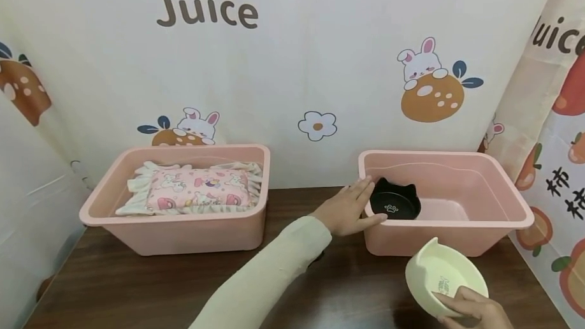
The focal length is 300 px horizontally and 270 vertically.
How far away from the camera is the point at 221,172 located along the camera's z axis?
664 millimetres

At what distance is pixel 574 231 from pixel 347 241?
426mm

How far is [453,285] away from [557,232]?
0.258 m

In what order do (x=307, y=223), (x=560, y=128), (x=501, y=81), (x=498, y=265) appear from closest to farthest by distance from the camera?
(x=307, y=223) < (x=560, y=128) < (x=501, y=81) < (x=498, y=265)

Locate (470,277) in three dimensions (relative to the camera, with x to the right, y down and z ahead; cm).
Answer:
(29.0, 20.5, 45.3)

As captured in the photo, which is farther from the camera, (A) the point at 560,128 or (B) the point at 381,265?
(B) the point at 381,265

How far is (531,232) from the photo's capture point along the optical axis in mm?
578

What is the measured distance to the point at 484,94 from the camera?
0.583 m

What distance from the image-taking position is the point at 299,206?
879mm

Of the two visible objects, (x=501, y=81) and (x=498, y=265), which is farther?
(x=498, y=265)

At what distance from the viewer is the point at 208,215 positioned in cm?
59.8

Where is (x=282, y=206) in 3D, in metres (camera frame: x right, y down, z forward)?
(-0.028, 0.133, 0.863)

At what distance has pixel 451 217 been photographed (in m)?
0.714

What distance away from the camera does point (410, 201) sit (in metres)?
0.679

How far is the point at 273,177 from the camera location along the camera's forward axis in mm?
768

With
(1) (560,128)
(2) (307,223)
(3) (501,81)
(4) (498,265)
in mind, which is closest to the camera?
(2) (307,223)

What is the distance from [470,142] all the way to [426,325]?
18.26 inches

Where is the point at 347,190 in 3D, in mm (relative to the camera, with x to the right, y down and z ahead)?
(109, 57, 570)

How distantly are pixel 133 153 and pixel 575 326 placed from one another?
948mm

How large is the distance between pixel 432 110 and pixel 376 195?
26.9cm

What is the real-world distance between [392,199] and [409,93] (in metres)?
0.289

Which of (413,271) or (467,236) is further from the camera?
(467,236)

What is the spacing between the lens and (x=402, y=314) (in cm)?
54.6
